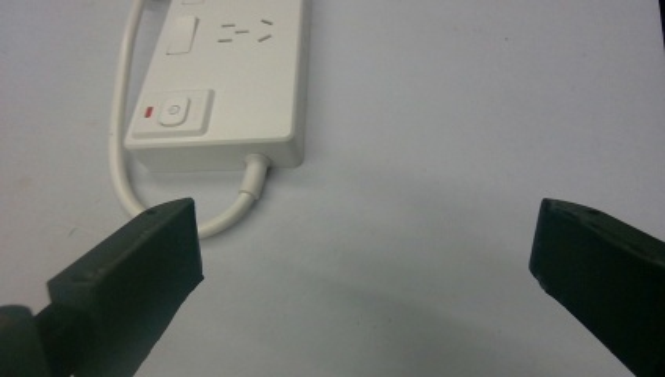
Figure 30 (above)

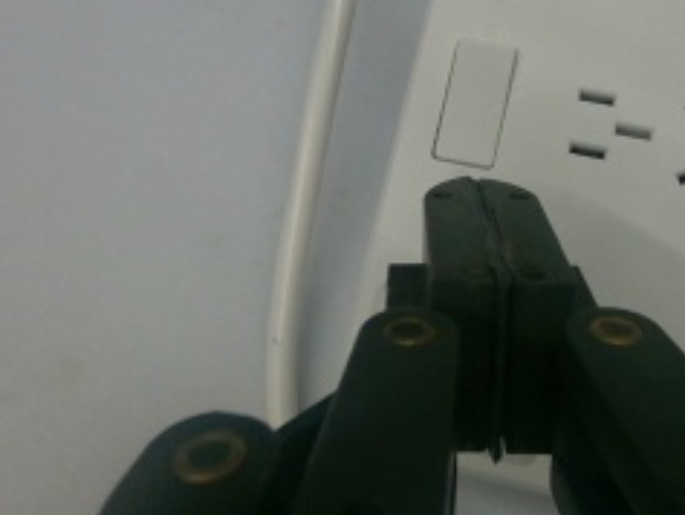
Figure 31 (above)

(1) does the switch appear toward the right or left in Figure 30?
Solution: Left
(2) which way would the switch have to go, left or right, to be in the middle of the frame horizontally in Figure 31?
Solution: Left
